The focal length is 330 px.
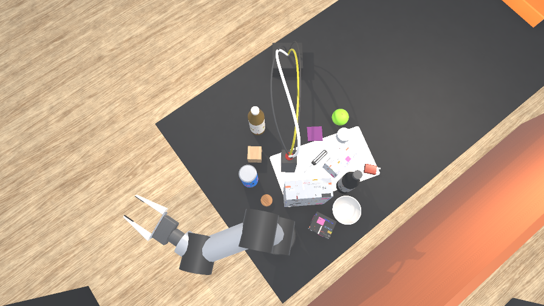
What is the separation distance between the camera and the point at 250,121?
4.014ft

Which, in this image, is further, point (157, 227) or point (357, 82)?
point (357, 82)

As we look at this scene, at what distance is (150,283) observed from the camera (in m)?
1.769

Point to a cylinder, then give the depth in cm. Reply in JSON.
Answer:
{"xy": [266, 200], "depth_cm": 125.9}

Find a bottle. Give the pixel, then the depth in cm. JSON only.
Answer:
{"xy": [256, 121], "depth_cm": 121.4}

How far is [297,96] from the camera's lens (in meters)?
1.129

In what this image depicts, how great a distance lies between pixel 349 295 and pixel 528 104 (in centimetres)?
169.6

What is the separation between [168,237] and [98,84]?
4.812ft

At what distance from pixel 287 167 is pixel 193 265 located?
470 millimetres

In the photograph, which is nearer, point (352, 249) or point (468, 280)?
point (468, 280)

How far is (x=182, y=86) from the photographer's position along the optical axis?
2.081m

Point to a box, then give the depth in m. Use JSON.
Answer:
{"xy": [307, 192], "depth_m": 1.067}

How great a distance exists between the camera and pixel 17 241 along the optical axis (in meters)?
1.833

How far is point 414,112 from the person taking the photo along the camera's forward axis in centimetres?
137.5

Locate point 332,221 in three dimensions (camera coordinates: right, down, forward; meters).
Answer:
(0.228, 0.258, 1.231)

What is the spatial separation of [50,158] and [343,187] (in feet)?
5.807

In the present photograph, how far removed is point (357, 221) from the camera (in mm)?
1257

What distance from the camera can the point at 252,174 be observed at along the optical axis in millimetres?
1184

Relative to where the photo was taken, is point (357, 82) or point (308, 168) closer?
point (308, 168)

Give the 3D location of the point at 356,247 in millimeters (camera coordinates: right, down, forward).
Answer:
(468, 525, 1812)
